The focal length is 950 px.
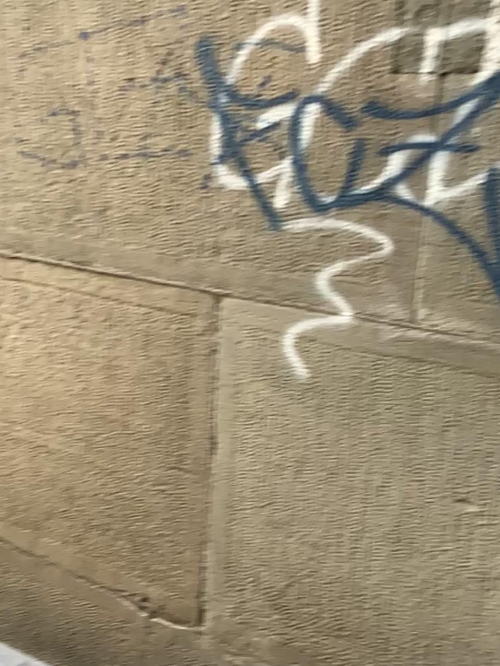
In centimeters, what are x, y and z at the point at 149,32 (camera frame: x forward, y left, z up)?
(227, 24, 71)

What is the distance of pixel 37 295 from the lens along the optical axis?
8.64 ft

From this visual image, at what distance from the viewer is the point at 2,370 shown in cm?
277

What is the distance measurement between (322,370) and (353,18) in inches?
28.8

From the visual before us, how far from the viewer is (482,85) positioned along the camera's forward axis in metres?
1.80

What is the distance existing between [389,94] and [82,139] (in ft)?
2.90

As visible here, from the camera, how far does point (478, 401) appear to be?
189 cm

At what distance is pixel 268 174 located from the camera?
2115mm

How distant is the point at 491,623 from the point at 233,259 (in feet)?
3.19

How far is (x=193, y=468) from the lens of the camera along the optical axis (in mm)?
2376

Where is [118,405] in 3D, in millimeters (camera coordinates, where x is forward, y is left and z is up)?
(2503, 351, -194)

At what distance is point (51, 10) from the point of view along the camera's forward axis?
2.45 metres

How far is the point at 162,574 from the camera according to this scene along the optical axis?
2.49m

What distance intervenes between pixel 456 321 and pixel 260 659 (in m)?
1.01

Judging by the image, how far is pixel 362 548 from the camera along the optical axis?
2.10 metres

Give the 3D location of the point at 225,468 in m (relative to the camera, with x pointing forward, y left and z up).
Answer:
(2.31, 0.06, -0.33)

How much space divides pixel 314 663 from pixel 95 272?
1128 mm

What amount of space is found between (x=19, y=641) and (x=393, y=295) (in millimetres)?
1719
